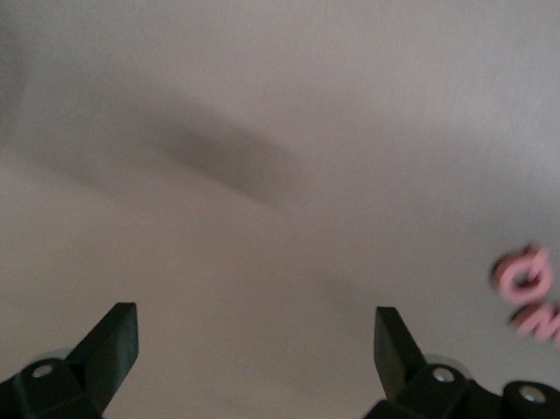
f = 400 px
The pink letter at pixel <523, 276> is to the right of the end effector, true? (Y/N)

Y

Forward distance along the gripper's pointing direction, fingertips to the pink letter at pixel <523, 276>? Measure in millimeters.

About 98 millimeters

